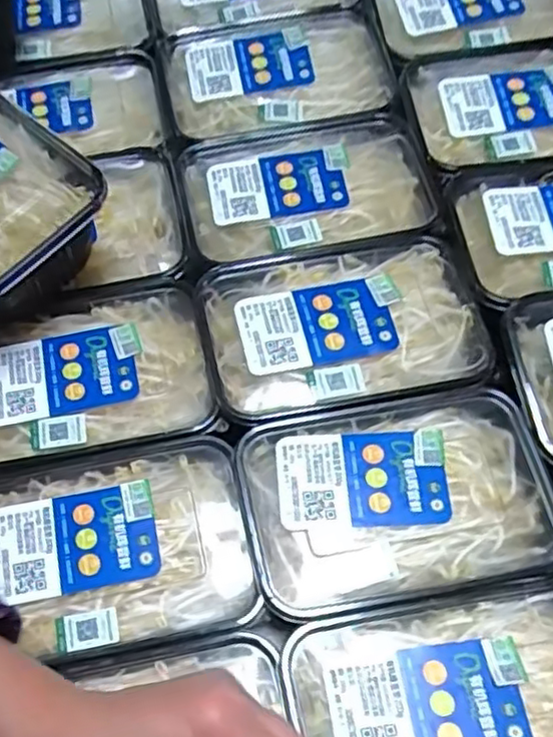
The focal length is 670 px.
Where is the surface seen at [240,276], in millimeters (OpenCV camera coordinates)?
(-26, -60, 473)

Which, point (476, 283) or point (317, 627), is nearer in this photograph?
point (317, 627)

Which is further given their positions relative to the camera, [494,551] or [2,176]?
[2,176]

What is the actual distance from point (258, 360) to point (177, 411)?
0.062m

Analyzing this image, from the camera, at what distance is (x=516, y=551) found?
0.389 meters

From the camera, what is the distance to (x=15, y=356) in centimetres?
43.5

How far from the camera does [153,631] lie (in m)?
0.358

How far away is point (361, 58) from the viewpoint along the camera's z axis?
0.595 m

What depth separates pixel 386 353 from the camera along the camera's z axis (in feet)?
1.458

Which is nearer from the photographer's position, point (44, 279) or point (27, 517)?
point (27, 517)

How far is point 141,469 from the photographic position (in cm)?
40.8

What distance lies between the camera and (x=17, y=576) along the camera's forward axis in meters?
0.362

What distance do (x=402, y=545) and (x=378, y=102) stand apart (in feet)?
1.199

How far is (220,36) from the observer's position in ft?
1.952

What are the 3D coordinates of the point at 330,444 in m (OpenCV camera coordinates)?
(0.032, 0.048, 0.407)

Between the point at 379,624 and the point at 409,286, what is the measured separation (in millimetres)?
229

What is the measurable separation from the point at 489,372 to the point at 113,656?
0.291 metres

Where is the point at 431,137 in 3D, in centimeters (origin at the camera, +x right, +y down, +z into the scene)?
(11.6, -17.1, 55.5)

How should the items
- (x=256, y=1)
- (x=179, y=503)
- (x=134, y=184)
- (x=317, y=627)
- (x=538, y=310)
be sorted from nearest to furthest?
1. (x=317, y=627)
2. (x=179, y=503)
3. (x=538, y=310)
4. (x=134, y=184)
5. (x=256, y=1)

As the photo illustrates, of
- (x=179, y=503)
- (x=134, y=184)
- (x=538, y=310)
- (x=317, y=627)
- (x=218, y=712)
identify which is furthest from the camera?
(x=134, y=184)

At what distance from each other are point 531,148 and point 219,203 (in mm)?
239

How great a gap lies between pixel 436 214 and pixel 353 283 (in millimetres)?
94

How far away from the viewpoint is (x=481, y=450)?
41.7 centimetres
